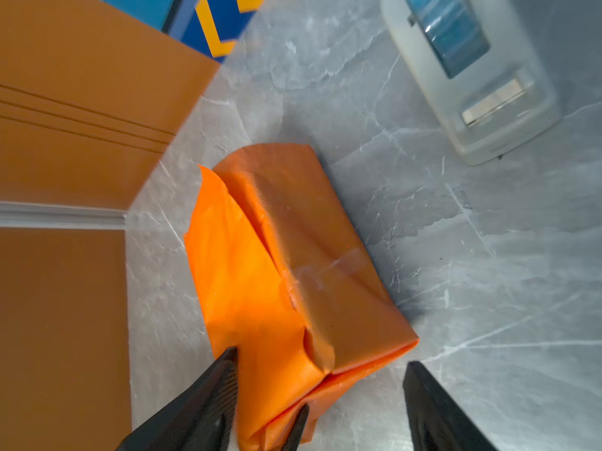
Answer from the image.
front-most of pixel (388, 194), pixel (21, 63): pixel (388, 194)
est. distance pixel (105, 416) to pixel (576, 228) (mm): 923
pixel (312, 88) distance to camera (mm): 274
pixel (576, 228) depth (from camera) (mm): 128
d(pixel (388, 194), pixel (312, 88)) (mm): 139
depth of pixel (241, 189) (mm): 199
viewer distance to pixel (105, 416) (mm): 679
